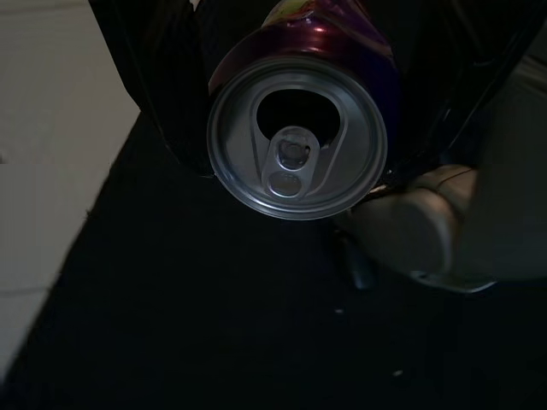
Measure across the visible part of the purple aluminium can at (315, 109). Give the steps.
Physical span: about 4.5 cm
Edges: (212, 109), (397, 109)
Span in pixels = 397 - 212 = 185 px
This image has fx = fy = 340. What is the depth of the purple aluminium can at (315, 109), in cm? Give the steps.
Distance = focal length * physical span / span in pixels = 340 * 4.5 / 185 = 8.3 cm
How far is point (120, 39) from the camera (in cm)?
6.2
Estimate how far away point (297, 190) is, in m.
0.090
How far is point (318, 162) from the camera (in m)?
0.089
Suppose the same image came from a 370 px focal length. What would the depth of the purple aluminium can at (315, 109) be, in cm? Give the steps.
Distance = focal length * physical span / span in pixels = 370 * 4.5 / 185 = 9.0 cm
